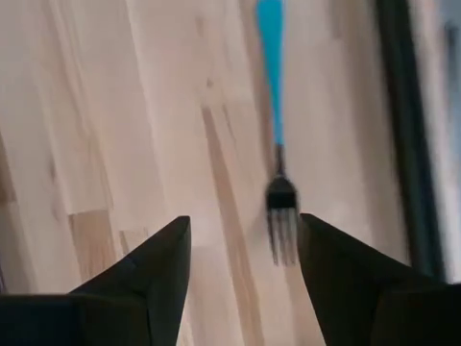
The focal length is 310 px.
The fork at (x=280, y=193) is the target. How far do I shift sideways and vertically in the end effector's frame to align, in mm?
43 mm right, 46 mm down
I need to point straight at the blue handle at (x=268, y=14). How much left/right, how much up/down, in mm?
31 mm right, 86 mm up
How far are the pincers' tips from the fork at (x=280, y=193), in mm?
approx. 147 mm
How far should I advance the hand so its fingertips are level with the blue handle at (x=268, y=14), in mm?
approx. 172 mm
